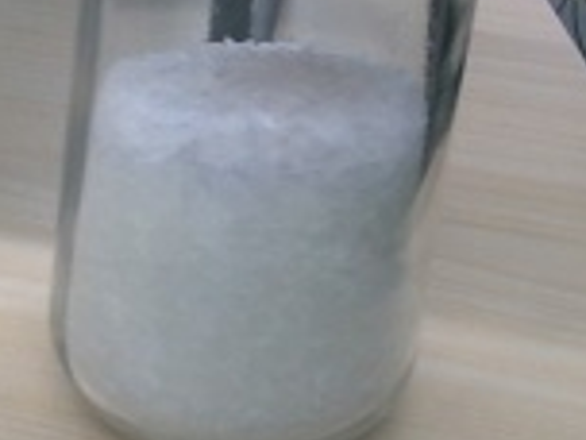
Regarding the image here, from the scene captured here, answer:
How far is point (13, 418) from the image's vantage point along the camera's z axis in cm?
14.1

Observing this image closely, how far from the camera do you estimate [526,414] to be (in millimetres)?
162

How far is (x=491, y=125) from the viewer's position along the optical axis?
0.281 metres

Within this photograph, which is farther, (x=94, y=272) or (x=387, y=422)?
(x=387, y=422)

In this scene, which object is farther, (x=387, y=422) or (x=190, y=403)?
(x=387, y=422)

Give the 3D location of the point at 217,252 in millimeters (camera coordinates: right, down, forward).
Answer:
(-11, 5, 115)

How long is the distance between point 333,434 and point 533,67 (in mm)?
234

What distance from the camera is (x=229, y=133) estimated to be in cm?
11.0

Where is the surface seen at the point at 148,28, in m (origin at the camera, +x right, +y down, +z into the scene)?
(-0.019, -0.024, 0.107)

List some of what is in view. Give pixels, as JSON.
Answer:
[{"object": "clear glass jar", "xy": [252, 179]}]

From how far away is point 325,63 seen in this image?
0.110m

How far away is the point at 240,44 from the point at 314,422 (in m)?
0.061

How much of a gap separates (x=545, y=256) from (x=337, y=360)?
0.101 metres

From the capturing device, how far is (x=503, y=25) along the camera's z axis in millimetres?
378

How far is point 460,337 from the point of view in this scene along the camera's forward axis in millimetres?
180

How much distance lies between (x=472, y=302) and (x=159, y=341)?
9.2 cm

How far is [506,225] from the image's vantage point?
8.81 inches
